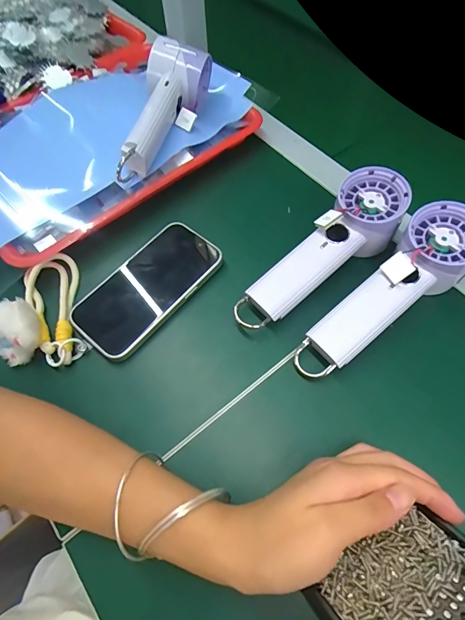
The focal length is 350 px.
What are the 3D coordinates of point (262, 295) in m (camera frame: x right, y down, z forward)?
(0.027, -0.013, 0.318)

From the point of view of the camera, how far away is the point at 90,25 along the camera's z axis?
50.5 cm

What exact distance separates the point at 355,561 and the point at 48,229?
0.38 meters

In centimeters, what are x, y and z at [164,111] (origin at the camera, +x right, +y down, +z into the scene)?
(-7.4, -21.5, 38.4)

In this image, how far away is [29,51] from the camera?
46.4 cm

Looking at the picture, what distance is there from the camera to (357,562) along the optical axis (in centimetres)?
21.2

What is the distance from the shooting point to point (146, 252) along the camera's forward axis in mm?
358

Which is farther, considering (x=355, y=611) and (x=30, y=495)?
(x=30, y=495)

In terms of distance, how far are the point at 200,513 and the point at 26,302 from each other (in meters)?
0.23

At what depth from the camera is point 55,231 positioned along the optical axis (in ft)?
1.21

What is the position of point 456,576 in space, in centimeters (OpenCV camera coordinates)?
(12.8, 15.2, 20.2)

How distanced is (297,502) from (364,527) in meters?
0.04

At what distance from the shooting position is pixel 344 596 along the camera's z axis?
0.667 feet

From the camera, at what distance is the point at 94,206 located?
0.39m

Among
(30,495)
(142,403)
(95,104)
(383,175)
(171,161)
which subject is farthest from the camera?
(95,104)

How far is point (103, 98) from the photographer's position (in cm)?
47.6

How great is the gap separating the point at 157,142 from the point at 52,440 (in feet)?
1.02

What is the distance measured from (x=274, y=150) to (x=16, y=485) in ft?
1.37

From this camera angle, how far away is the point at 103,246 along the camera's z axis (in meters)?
0.36

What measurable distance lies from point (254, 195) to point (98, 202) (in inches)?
6.85

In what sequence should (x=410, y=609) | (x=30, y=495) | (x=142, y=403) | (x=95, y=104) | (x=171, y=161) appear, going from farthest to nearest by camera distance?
1. (x=95, y=104)
2. (x=171, y=161)
3. (x=142, y=403)
4. (x=30, y=495)
5. (x=410, y=609)

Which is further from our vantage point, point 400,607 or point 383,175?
point 383,175

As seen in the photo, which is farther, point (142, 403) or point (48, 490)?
point (142, 403)
